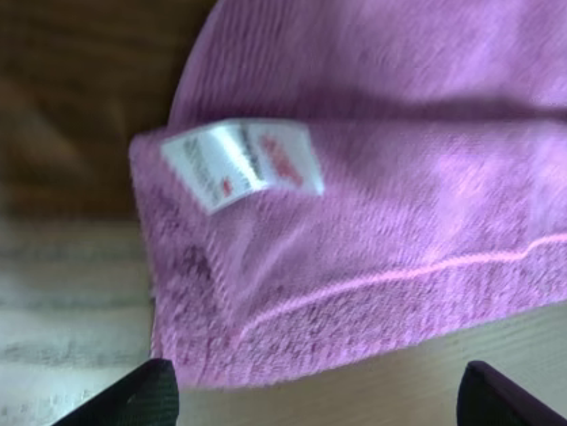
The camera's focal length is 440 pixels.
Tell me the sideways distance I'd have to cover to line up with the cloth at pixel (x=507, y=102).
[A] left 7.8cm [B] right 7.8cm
[B] right 7.8cm
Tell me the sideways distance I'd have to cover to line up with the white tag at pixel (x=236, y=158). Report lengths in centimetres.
Left 1.9cm
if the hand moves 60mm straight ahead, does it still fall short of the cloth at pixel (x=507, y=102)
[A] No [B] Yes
[B] Yes
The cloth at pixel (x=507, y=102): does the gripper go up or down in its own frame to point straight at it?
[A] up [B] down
[A] up
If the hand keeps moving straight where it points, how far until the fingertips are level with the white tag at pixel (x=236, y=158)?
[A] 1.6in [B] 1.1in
[A] 1.6in
